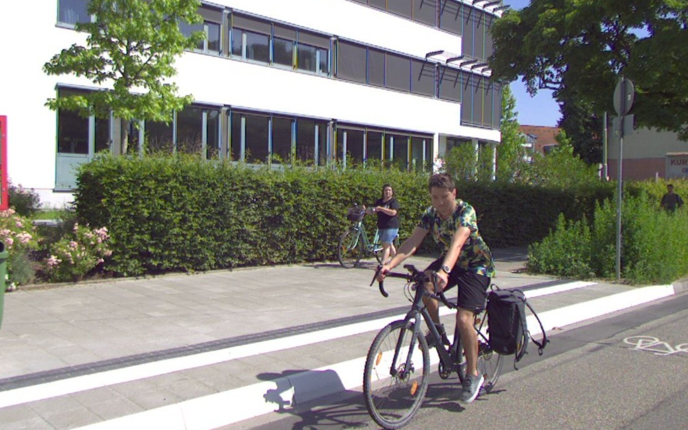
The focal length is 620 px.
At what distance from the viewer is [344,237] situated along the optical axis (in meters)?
11.2

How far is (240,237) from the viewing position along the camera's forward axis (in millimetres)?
10757

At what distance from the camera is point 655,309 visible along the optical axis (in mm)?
9322

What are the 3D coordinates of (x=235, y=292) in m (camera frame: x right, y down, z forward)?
(-1.46, 1.00, 8.27)

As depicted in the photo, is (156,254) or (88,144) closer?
(156,254)

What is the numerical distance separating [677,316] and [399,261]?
18.7 feet

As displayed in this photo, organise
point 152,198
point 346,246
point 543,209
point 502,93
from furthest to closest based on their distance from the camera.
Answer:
point 502,93, point 543,209, point 346,246, point 152,198

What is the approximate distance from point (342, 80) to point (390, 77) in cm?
295

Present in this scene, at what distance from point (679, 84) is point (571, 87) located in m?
3.36

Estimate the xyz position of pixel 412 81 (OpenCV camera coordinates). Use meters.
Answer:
(2.89, -5.57, 27.51)

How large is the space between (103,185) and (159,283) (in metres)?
1.66

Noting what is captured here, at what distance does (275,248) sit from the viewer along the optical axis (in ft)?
39.4

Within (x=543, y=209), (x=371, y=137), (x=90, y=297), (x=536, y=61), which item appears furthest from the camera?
(x=371, y=137)

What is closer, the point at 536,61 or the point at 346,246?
the point at 346,246

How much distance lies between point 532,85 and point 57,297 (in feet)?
66.2

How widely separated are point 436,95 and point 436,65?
1.28 meters

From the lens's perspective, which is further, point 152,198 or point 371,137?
point 371,137

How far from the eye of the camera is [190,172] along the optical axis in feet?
32.3

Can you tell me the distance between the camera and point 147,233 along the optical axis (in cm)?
935

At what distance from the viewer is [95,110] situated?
10732mm

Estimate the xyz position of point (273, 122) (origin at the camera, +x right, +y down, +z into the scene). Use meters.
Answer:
(-3.03, -3.74, 25.99)

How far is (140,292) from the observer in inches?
314

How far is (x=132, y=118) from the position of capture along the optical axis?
10.5 meters
